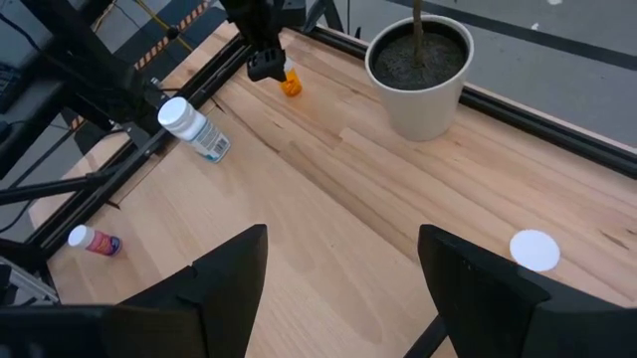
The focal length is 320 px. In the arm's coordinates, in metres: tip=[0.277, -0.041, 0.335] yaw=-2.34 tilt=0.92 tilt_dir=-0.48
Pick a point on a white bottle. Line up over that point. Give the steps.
White bottle: at (186, 123)
Going straight down, the gripper lands at: (410, 310)
Gap right in the picture: about -0.210 m
Gap up in the picture: about 0.199 m
Picture right, in the arm's axes = (cos(yaw), sin(yaw)) = (cos(-2.34), sin(-2.34)) = (-0.696, -0.718)
Picture up, in the arm's axes = (-sin(yaw), cos(yaw)) = (0.718, -0.696)
Move = gap right * picture right + gap up * picture up = -0.210 * (-0.696, -0.718) + 0.199 * (0.718, -0.696) = (0.289, 0.012) m
Target = tip + move = (0.277, -0.041) + (0.289, 0.012) = (0.566, -0.029) m
Length of the move = sqrt(0.289^2 + 0.012^2) = 0.289 m
Lined up before moving (within 0.02 m)? 0.289 >= 0.02, so no
